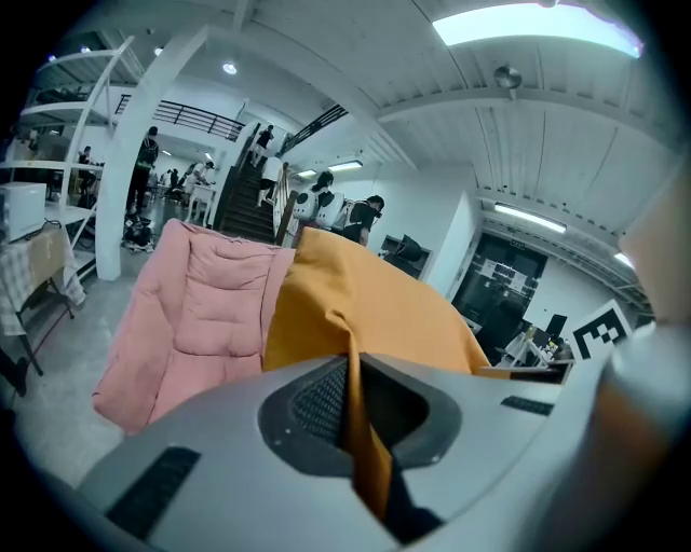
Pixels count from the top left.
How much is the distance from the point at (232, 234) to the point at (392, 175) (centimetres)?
approximately 339.1 cm
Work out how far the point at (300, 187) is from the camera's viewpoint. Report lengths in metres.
approximately 4.926 m
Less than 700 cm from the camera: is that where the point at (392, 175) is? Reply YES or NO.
YES
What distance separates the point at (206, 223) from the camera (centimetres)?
approximately 236.6 cm
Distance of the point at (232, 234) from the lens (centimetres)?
approximately 281.6 cm
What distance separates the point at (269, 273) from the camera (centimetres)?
approximately 71.5 cm
